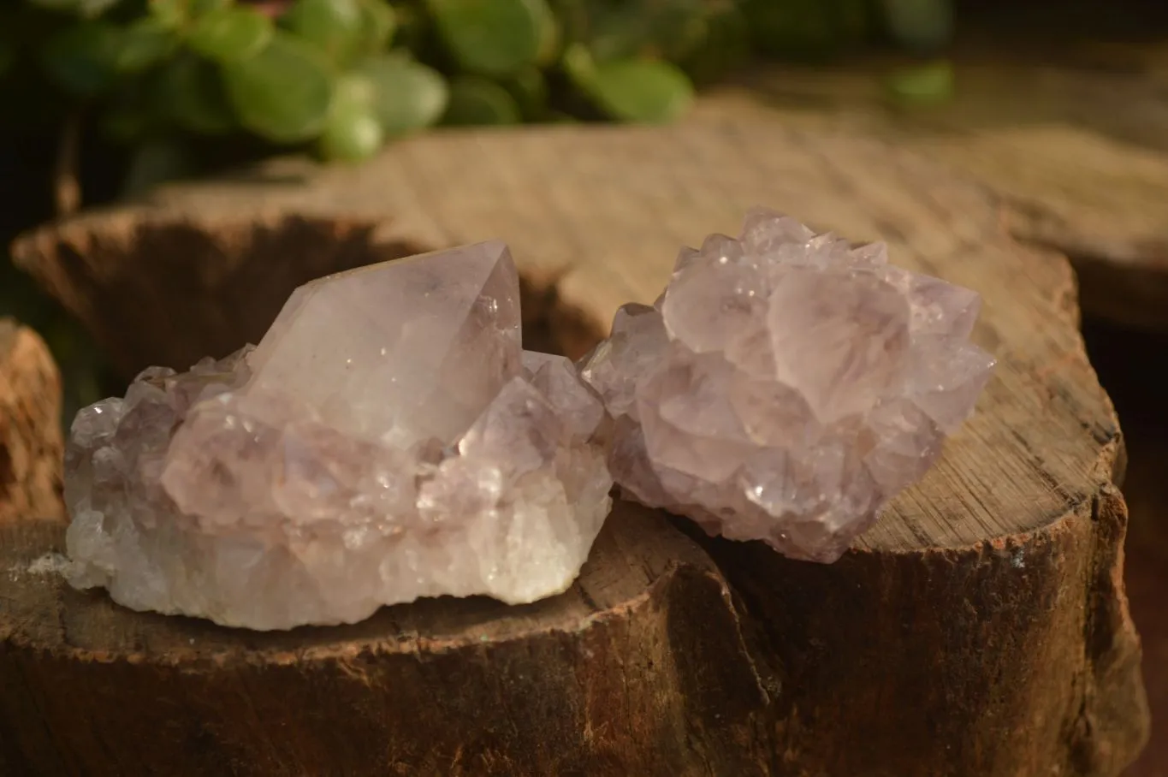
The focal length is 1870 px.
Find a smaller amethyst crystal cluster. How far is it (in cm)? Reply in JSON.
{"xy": [787, 386], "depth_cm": 25.4}
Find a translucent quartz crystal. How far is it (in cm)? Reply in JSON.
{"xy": [346, 458], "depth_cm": 25.0}
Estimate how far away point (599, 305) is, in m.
0.358
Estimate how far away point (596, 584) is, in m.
0.261
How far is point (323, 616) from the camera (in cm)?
25.2
